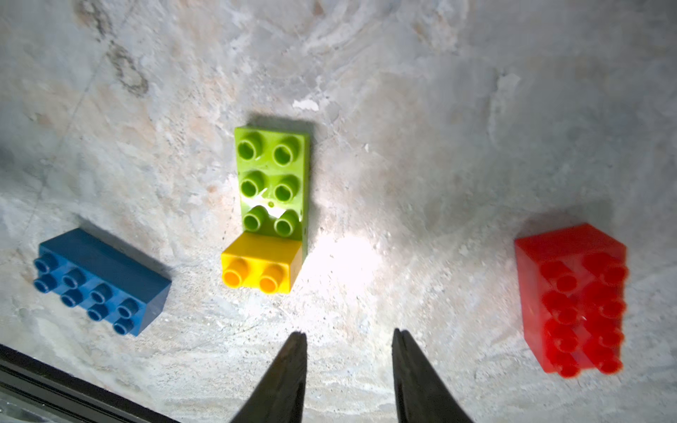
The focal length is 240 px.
Measured from the camera, the yellow brick near (262, 263) is 105 mm away.
In the wrist camera image, pointing straight at the lime green brick near (272, 175) requires the gripper to move up.
Seen from the hand camera, aiming at the yellow brick near (262, 263) calls for a shift up.
